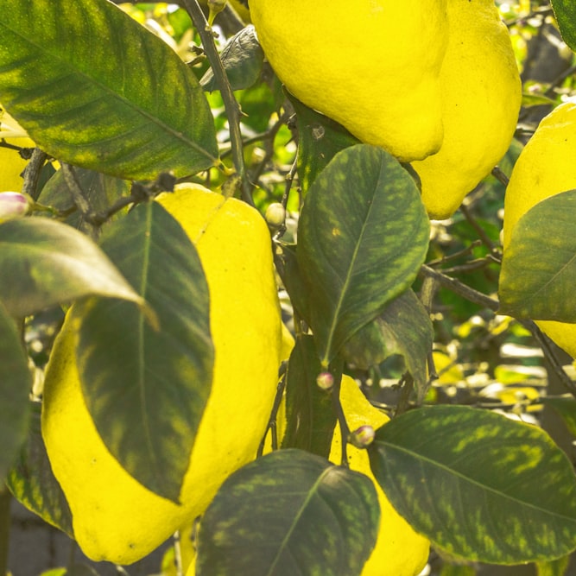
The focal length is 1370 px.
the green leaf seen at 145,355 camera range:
367 mm.
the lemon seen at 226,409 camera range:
405 mm.
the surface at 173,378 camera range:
365 mm.
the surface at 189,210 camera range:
434 mm.
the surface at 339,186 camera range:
436 mm.
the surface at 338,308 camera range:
439 mm.
